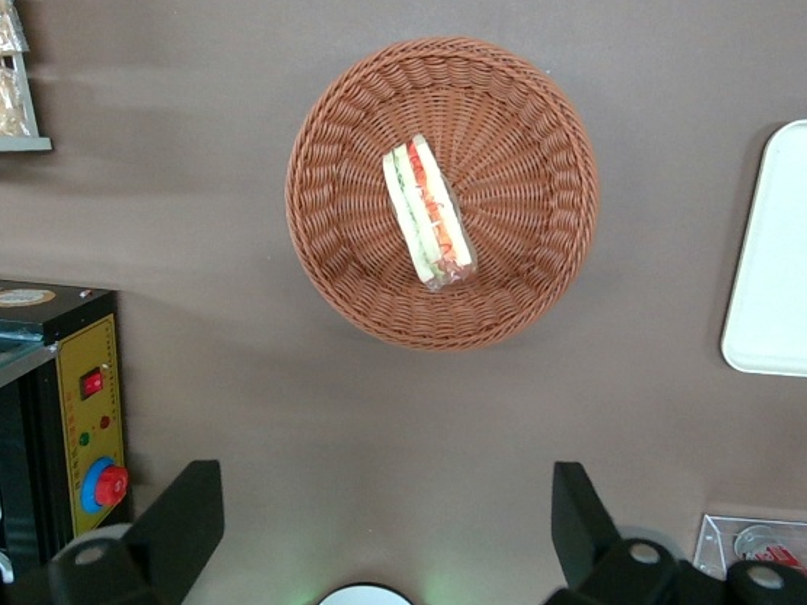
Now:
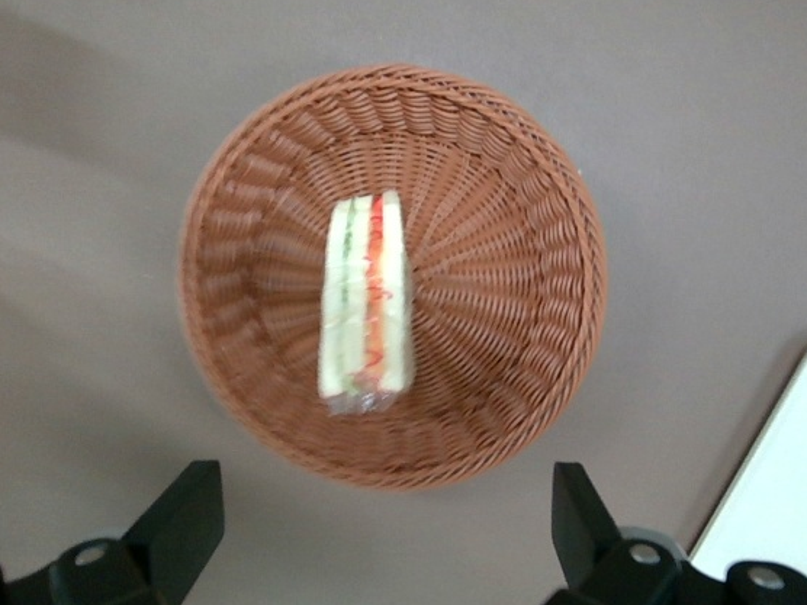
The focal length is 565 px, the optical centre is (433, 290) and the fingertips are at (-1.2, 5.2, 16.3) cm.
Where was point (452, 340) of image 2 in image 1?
[495, 227]
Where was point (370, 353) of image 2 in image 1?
[443, 245]
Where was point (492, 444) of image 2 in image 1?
[547, 288]
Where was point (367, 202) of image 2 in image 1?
[403, 149]
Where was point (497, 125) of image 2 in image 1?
[475, 61]
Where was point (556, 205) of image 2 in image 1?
[537, 103]
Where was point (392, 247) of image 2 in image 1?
[432, 173]
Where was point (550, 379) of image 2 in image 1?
[574, 229]
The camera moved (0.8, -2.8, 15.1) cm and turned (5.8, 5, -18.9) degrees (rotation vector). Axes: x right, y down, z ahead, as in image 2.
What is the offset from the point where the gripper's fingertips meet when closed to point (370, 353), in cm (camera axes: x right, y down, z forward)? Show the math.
Same point in image 1: (443, 245)
Lens distortion: small
Without the rotation = (443, 245) rotated by (-5.8, -5, 18.9) degrees = (399, 299)
Parallax in y = 299 − 353 = -54 px
Pixels from centre = 299 − 290 = 9 px
Depth = (focal length × move down − pixels from centre × move ahead) ÷ parallax = (565 × (-2.8) − 9 × 15.1) ÷ (-54) = (-1582 − 135.9) ÷ (-54) = -1717.9 ÷ (-54) = 31.8 cm
Right of the camera = (x − centre x) × depth ÷ focal length = (370 − 433) × 31.8 ÷ 565 = -3.5 cm
Down from the camera = (y − centre y) × depth ÷ focal length = (353 − 290) × 31.8 ÷ 565 = 3.5 cm
Offset = (right, down, depth) − fingertips = (-3.5, 3.5, 31.8) − (-1.2, 5.2, 16.3) = (-2.3, -1.7, 15.5) cm
Between the fingers? no
